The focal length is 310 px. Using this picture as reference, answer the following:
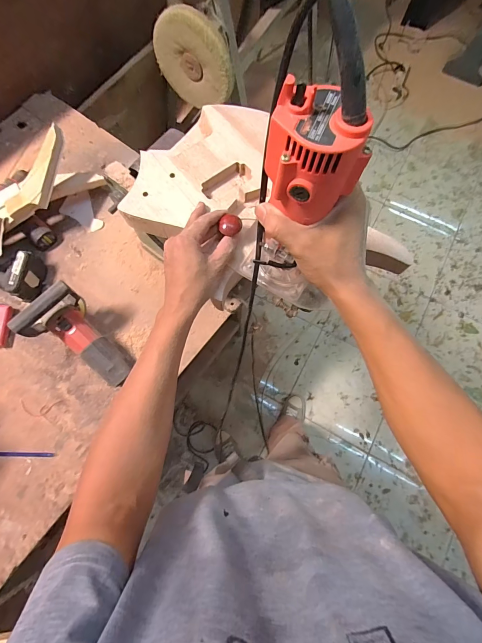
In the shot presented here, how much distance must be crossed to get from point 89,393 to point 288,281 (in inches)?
20.63

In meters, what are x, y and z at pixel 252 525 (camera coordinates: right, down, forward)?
(0.013, 0.234, 0.357)

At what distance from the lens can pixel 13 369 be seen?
0.692m

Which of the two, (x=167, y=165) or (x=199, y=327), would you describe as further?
(x=199, y=327)

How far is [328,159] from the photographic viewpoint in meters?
0.224

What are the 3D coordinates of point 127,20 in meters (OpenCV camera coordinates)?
(-0.379, -1.003, 1.020)

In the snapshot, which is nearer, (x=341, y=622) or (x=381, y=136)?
(x=341, y=622)

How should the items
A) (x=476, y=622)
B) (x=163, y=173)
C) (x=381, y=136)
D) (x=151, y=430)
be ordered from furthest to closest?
1. (x=381, y=136)
2. (x=163, y=173)
3. (x=151, y=430)
4. (x=476, y=622)

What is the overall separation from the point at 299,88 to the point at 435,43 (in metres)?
2.576

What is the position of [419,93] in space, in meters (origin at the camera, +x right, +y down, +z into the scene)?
(1.037, -1.330, 1.810)

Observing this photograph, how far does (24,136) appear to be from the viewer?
2.893 feet

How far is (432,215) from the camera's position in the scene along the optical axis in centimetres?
162.5

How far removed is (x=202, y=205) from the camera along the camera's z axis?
447mm

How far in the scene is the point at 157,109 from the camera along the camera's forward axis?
1.197 m

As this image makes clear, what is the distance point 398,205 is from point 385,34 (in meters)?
1.226

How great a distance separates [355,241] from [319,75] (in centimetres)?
215.6

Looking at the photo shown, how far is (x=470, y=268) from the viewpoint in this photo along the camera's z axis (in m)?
1.531

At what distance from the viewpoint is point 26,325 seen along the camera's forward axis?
1.856 feet

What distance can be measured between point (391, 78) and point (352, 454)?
6.835ft

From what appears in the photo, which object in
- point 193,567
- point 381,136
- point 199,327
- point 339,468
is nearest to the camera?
point 193,567

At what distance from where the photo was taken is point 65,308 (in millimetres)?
633

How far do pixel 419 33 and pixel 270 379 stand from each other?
2.371 metres
